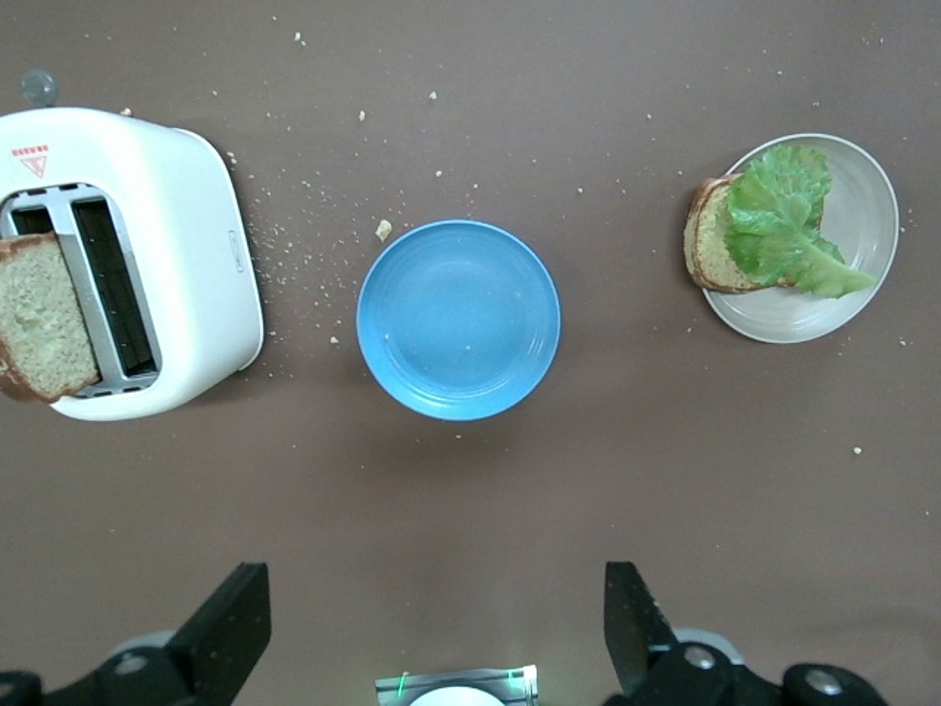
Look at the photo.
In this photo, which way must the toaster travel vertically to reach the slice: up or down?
Down.
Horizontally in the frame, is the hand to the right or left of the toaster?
Right.
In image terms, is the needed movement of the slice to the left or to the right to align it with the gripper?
Right.
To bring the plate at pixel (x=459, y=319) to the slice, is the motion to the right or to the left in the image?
Left.
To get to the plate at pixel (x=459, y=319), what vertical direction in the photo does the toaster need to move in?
Down.
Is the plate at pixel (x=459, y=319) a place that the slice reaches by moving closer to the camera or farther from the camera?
Farther.
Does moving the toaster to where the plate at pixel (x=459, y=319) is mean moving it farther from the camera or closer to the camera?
Farther.
